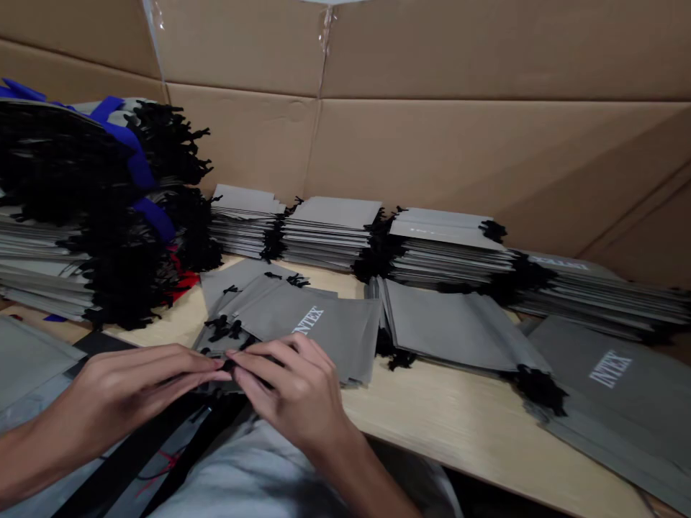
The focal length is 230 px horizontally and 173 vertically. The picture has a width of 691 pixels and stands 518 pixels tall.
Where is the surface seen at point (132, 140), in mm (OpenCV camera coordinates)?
(-238, -182, 201)

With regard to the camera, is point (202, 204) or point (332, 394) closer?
point (332, 394)

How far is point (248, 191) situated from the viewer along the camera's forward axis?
61.9 centimetres

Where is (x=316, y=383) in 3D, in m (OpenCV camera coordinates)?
(-0.027, 0.152, 0.210)

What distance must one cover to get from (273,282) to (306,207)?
264 millimetres

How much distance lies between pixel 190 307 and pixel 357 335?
0.279m

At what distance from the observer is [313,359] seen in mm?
236

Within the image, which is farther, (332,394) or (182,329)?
(182,329)

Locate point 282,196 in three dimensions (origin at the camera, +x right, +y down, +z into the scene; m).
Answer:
(-0.196, -0.260, 0.682)

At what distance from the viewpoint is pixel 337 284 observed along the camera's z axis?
0.502 m

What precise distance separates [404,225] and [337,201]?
0.600ft

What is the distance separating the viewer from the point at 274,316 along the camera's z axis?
0.327 m

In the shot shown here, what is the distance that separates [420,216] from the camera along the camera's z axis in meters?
0.594

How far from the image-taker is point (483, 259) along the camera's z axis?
47.8cm

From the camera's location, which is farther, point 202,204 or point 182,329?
point 202,204

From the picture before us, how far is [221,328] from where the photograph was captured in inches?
10.42

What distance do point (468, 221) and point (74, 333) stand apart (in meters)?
0.778

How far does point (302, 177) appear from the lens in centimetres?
65.2

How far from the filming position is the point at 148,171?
0.764 ft

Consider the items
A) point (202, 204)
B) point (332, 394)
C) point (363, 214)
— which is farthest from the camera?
point (363, 214)

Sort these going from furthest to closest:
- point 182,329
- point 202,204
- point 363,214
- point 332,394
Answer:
point 363,214, point 202,204, point 182,329, point 332,394

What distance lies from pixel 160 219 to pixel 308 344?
1.020 ft

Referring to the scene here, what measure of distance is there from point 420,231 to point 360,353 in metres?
0.339
